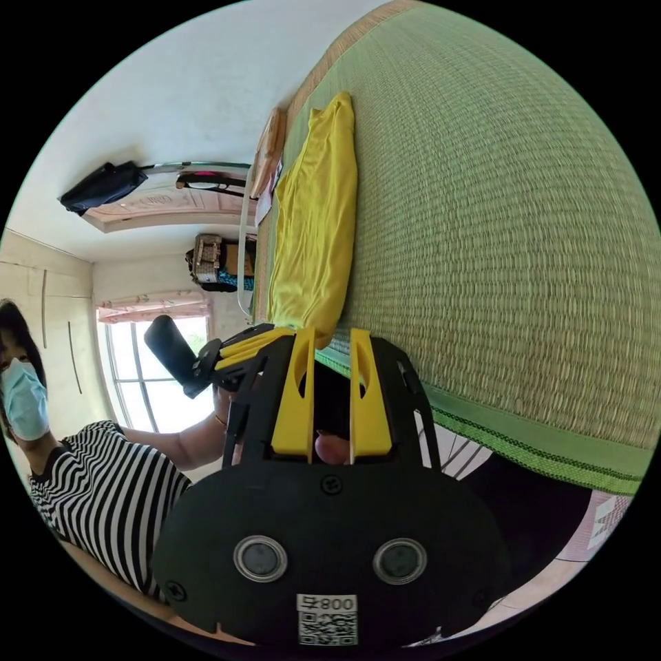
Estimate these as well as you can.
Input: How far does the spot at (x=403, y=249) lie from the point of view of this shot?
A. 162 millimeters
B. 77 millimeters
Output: A
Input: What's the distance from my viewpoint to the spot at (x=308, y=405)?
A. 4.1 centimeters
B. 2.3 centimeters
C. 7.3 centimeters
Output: C
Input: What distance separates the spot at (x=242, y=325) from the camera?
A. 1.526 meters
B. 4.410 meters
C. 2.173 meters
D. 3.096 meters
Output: D
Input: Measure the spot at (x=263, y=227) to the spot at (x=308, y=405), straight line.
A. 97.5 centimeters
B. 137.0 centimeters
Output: A
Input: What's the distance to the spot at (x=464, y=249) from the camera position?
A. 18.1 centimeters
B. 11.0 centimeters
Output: B
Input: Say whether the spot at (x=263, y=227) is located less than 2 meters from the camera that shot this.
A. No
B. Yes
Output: B
